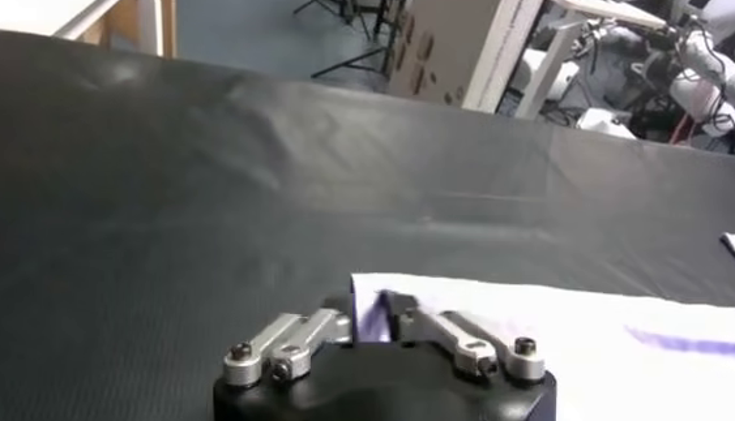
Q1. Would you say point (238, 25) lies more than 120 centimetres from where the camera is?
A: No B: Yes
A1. B

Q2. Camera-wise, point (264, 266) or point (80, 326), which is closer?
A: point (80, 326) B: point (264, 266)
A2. A

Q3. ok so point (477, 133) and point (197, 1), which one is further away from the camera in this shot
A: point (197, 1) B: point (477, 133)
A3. A

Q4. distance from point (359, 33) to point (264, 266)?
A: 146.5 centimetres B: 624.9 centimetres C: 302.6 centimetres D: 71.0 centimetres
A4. C

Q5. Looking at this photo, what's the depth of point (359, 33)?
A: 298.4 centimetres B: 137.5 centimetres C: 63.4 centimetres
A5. A

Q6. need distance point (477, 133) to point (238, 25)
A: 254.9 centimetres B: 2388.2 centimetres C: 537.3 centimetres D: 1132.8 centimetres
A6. A

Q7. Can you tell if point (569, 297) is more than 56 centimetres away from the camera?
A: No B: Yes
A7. A

